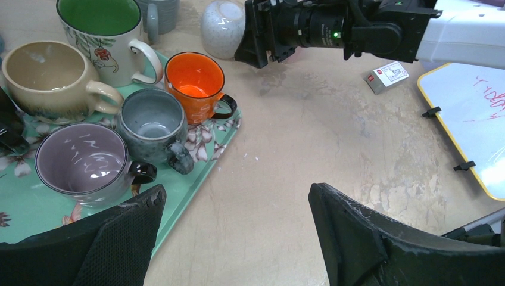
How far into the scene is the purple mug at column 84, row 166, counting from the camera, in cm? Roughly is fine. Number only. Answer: 34
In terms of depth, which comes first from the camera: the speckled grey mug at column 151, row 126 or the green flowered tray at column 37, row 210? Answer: green flowered tray
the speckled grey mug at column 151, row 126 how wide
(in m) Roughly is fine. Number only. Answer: 0.08
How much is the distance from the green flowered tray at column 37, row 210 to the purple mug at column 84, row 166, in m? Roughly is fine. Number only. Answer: 0.07
